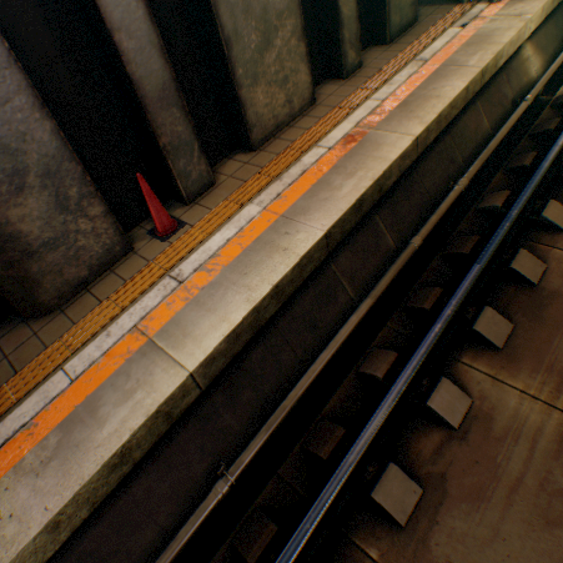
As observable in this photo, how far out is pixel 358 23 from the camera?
22.9 ft

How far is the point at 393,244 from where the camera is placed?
17.4 ft

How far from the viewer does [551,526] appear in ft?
11.3

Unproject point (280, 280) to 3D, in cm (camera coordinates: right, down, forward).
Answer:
(-3, -3, 400)

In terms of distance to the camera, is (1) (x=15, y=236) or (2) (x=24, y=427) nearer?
(2) (x=24, y=427)

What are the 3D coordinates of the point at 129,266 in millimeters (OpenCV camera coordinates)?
(-1810, -191, 4562)

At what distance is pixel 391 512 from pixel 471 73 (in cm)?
585

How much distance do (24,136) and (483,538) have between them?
5.12 m

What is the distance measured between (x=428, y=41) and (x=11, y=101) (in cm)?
677

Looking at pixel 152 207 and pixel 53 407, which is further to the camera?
pixel 152 207

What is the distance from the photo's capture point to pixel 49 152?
3.57 m

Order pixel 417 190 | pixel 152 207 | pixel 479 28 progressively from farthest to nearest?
1. pixel 479 28
2. pixel 417 190
3. pixel 152 207

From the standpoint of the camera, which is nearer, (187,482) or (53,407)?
(53,407)

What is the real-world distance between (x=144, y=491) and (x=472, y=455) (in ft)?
9.50

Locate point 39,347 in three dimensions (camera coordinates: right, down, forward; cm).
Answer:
(-251, 67, 398)

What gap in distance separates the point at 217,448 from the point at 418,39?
7.49 m

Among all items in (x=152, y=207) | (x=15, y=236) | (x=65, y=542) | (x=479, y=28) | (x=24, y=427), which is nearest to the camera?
(x=65, y=542)

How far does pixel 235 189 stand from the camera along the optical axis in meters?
5.18

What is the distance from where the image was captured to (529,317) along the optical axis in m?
4.60

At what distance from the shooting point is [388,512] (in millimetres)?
3592

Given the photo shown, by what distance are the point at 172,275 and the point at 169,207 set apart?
4.39ft

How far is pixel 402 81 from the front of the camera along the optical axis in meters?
6.21

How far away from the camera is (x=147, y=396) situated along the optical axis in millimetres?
3387
